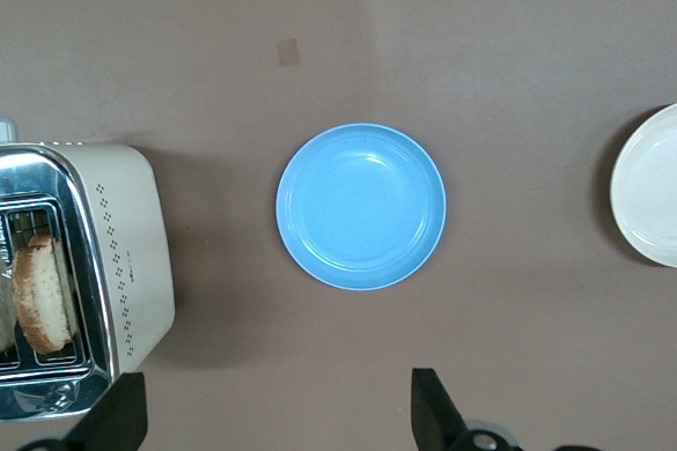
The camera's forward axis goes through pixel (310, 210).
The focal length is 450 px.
Give the position of the toaster in the camera frame (x right, y down, z forward), in cm.
Answer: (-19.2, -1.4, 38.3)
